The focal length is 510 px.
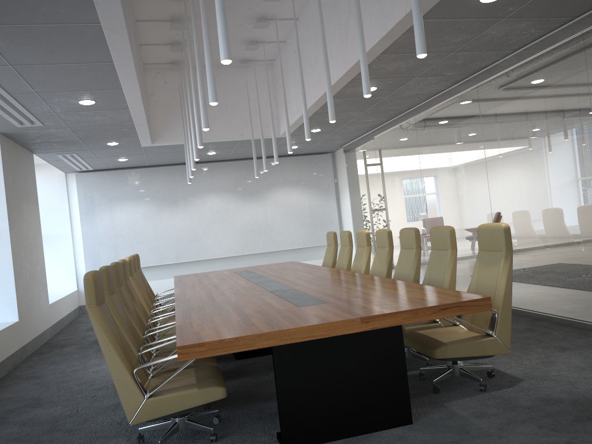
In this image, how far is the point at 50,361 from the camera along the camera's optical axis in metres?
7.49

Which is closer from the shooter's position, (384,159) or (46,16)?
(46,16)

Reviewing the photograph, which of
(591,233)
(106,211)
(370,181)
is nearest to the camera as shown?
(591,233)

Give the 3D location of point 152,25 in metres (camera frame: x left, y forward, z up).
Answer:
(2.28, 8.15, 3.12)

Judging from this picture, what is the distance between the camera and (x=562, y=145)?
19.9 ft

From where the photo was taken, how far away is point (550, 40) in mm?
6037

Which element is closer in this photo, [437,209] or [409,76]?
[409,76]

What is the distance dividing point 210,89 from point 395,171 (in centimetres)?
697

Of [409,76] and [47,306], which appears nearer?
[409,76]

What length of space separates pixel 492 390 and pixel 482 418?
616 millimetres

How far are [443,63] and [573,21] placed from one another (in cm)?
157

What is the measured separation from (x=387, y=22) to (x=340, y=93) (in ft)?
8.11

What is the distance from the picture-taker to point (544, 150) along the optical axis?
250 inches

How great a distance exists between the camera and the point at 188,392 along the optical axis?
12.5 ft

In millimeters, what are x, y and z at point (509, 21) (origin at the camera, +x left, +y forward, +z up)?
(-2280, 5486, 2144)

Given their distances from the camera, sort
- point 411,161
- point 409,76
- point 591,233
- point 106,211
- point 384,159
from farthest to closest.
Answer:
point 106,211
point 384,159
point 411,161
point 409,76
point 591,233

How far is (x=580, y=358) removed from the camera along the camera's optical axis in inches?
196

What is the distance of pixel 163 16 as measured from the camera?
7.86 meters

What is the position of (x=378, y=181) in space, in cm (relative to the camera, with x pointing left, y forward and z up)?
(-185, 1141, 89)

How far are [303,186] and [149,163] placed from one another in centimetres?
406

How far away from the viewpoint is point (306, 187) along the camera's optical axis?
45.7ft

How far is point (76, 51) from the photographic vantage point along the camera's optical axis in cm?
499

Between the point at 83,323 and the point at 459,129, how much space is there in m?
8.51
